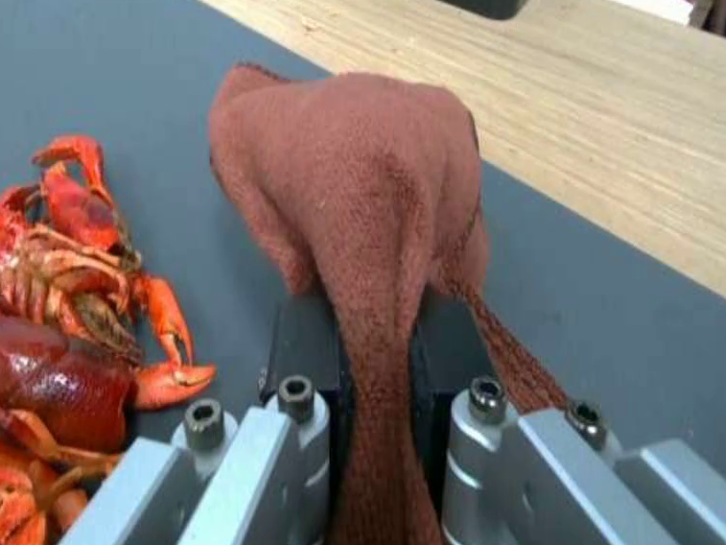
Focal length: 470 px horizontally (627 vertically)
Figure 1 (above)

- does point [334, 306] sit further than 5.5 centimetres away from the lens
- Yep.
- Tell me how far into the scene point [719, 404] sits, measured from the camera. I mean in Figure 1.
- 20.9 centimetres.
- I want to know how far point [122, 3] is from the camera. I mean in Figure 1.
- 36.9 centimetres.
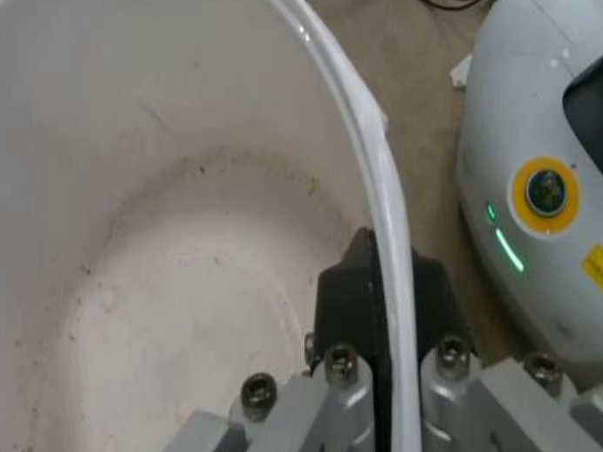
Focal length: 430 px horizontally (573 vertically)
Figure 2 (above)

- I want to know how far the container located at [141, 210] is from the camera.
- 23.9 centimetres.
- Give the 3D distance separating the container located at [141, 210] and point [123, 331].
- 4.8 centimetres.
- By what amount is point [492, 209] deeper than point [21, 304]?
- 37.3 centimetres.
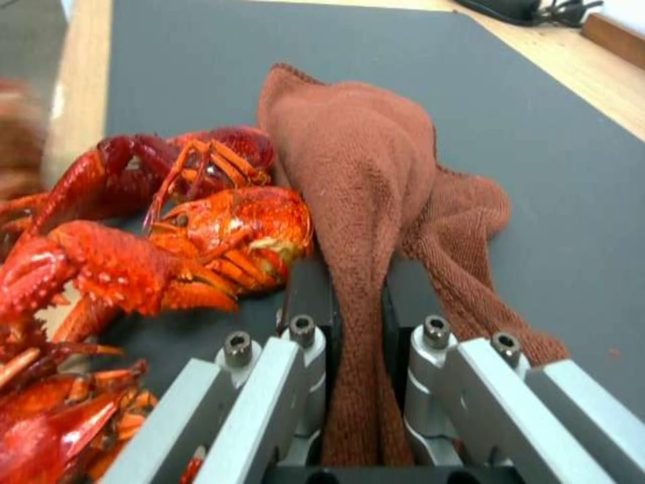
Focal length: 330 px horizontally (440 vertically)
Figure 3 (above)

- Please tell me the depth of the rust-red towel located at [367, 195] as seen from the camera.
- 11.3 centimetres.
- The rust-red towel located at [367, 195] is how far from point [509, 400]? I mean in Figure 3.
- 6.4 centimetres.
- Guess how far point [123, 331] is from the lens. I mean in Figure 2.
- 23.2 centimetres.
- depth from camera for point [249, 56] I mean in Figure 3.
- 25.1 centimetres.
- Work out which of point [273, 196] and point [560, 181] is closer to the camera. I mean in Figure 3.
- Point [273, 196].
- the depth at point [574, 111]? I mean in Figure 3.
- 29.0 centimetres.
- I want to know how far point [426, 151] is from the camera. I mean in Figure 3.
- 15.9 centimetres.
